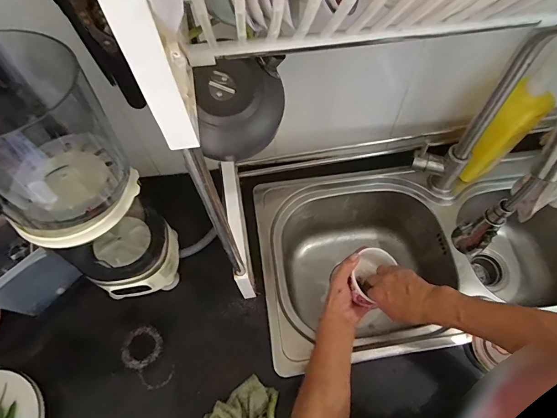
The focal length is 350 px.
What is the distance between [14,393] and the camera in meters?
0.57

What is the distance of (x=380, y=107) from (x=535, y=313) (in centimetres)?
52.3

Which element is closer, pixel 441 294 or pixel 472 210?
pixel 441 294

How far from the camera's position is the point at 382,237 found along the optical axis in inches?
34.86

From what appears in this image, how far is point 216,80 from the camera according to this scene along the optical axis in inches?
14.78

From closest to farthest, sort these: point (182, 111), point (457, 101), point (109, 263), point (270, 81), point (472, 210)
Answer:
point (182, 111) < point (270, 81) < point (109, 263) < point (457, 101) < point (472, 210)

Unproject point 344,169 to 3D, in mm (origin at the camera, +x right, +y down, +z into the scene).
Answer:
(145, -85, 746)

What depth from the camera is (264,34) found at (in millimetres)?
273

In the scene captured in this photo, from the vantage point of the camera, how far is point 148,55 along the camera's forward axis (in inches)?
7.19

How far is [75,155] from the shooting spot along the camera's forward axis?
0.44m

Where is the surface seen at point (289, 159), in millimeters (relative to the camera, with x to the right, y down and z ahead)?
(26, -106, 731)

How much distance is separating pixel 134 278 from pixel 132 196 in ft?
0.62

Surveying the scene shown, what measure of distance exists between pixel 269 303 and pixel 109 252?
10.82 inches

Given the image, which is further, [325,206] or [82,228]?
[325,206]

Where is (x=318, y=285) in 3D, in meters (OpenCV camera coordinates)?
(0.098, 0.187, 0.834)

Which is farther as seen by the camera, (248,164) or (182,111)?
(248,164)

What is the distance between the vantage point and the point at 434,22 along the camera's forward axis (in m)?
0.28

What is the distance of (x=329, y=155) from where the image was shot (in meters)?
0.73

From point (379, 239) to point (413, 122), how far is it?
305mm

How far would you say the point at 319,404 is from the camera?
1.476 feet

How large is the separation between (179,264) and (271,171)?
26.2cm

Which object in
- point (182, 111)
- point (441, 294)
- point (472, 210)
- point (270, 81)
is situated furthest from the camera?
point (472, 210)

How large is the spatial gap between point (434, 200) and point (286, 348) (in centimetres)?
43.7
